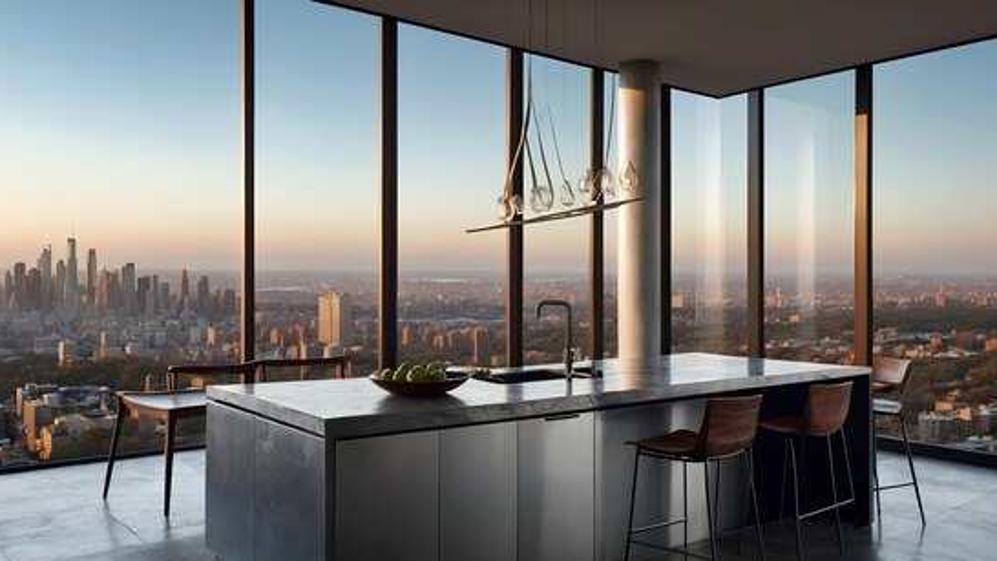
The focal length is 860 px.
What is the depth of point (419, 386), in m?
3.426
